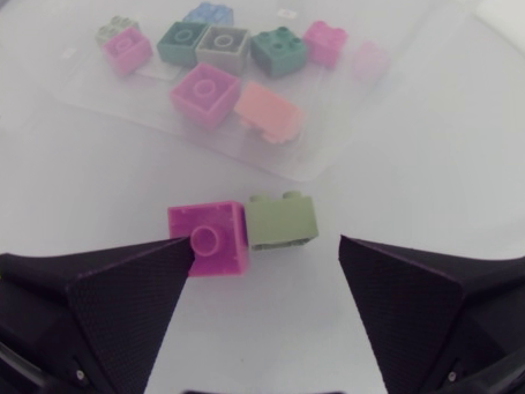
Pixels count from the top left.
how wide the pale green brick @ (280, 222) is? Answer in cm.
About 1.8 centimetres across.

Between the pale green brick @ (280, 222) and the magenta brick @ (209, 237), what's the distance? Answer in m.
That's roughly 0.030 metres.

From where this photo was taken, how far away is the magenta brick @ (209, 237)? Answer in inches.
Maybe 4.1 inches.

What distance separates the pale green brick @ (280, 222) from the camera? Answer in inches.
Looks like 3.9 inches.

